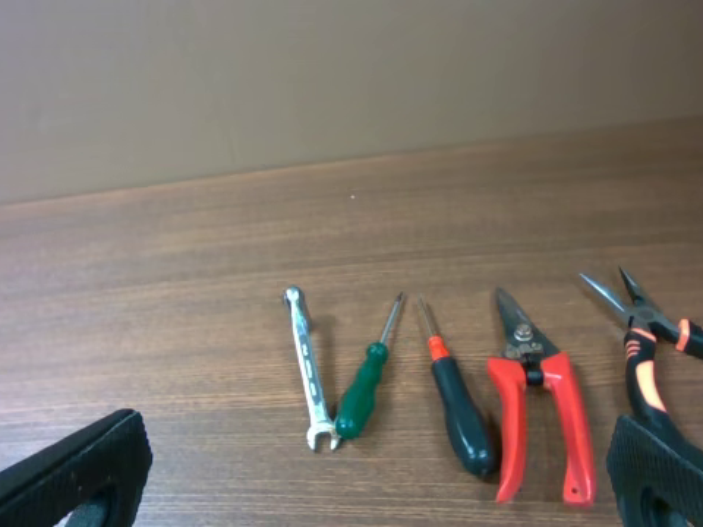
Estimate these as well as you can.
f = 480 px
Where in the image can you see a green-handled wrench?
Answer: I can't find the green-handled wrench in this picture.
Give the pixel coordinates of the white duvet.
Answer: This image doesn't seem to have a white duvet in it.
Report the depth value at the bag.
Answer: No bag in view, so I can't say.
